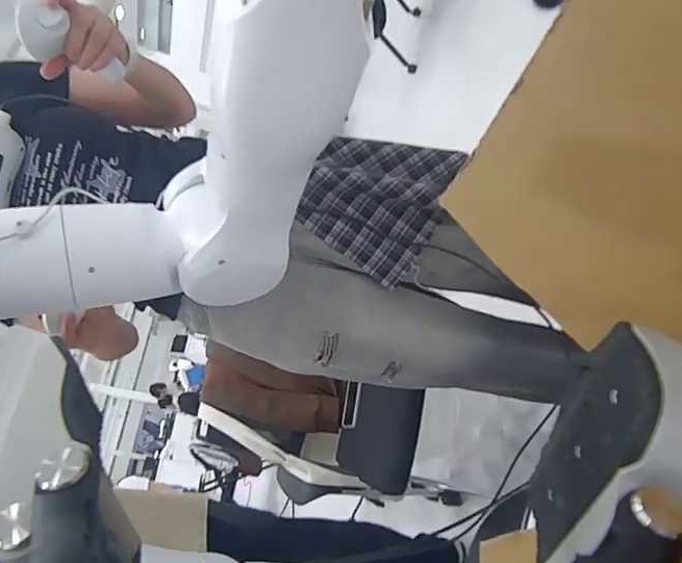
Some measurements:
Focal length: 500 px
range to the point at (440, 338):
77.4 cm
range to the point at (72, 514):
7.2 cm
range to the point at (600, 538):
6.9 cm
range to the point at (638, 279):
16.6 cm
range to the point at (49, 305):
39.9 cm
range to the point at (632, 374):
8.5 cm
